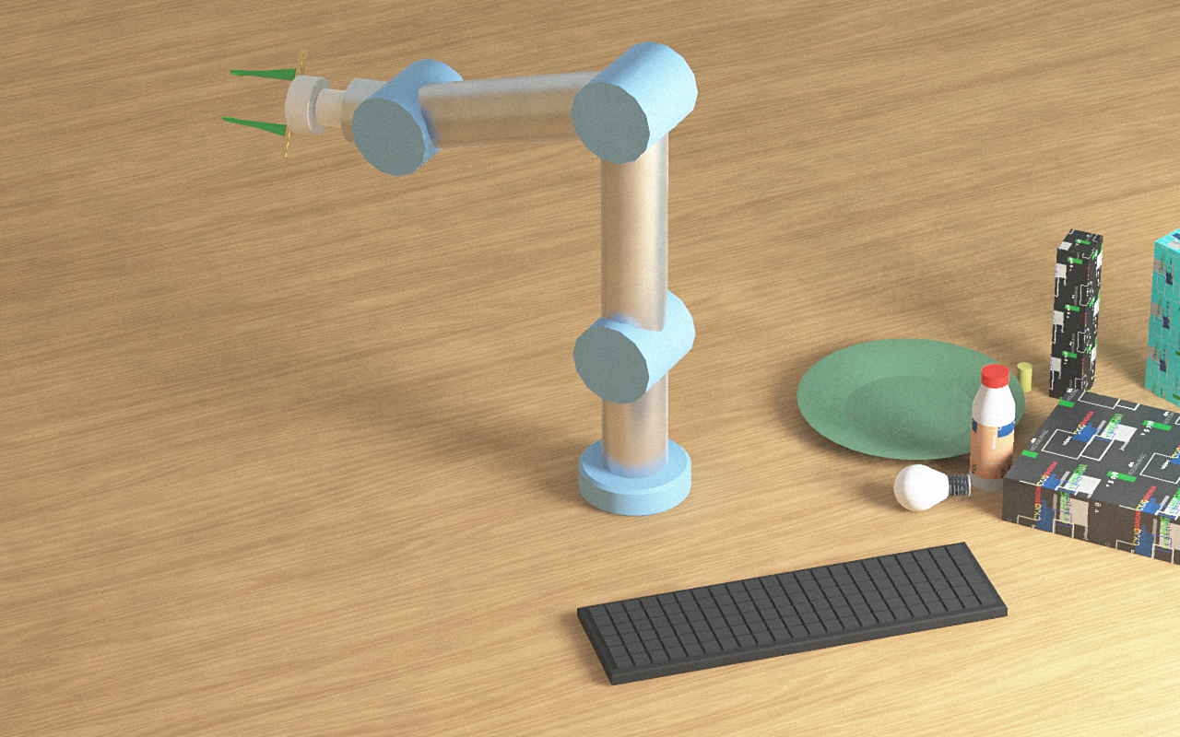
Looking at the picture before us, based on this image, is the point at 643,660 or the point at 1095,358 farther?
the point at 1095,358

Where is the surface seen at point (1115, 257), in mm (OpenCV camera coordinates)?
(629, -133, 5292)

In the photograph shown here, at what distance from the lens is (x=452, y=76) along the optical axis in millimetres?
4827

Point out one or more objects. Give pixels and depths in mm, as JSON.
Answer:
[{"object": "keyboard", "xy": [789, 613], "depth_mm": 4638}, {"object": "cap", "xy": [1024, 376], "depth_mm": 5025}]

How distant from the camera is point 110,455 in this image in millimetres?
4939

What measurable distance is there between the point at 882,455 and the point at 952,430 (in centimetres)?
11.4

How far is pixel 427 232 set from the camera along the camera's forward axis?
210.86 inches

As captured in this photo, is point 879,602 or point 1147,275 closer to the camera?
point 879,602

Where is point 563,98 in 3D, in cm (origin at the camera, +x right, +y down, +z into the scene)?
(-2.8, -28.4, 463.9)

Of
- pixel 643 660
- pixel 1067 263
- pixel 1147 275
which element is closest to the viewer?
pixel 643 660

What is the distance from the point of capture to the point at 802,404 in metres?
4.980

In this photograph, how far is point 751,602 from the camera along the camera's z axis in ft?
15.276

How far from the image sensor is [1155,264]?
16.233 ft

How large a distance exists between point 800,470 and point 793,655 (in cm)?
35.3

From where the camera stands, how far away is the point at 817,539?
478.6cm

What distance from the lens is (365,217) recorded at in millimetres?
5387

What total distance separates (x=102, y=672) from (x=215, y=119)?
119.7 centimetres

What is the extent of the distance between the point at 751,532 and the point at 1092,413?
41.2 centimetres
